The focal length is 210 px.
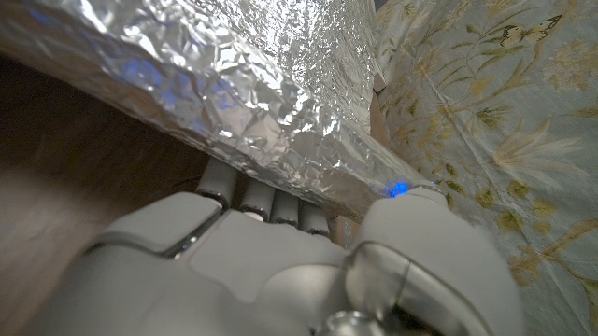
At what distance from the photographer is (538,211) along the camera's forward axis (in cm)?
32.3

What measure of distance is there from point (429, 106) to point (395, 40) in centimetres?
45.1

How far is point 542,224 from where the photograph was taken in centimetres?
31.6

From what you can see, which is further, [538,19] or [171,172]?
[538,19]

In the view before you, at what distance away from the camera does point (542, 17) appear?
0.406m

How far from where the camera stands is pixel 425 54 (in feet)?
2.054

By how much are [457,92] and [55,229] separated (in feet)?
2.158

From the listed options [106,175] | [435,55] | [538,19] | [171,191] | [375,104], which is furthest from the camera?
[375,104]

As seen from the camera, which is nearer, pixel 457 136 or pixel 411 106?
pixel 457 136

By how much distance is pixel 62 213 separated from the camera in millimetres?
98

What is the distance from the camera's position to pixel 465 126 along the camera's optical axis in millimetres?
452

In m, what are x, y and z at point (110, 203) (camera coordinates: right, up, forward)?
(-0.104, -0.014, 0.112)

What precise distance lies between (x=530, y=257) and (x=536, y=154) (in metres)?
0.157

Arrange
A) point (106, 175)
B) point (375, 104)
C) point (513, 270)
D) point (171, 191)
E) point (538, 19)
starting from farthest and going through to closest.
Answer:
point (375, 104), point (538, 19), point (513, 270), point (171, 191), point (106, 175)

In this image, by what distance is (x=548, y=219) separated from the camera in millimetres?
312

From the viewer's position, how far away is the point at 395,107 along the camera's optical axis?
0.652 meters

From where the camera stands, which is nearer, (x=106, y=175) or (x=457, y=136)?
(x=106, y=175)

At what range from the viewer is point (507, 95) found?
1.335ft

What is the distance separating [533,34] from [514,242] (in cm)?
38.2

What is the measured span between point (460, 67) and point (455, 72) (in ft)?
0.040

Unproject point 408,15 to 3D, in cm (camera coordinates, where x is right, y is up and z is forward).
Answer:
(42.4, 59.1, 82.7)

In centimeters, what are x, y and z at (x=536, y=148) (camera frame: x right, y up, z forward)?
(39.3, 4.1, 34.8)

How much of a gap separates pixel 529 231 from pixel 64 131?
535 millimetres
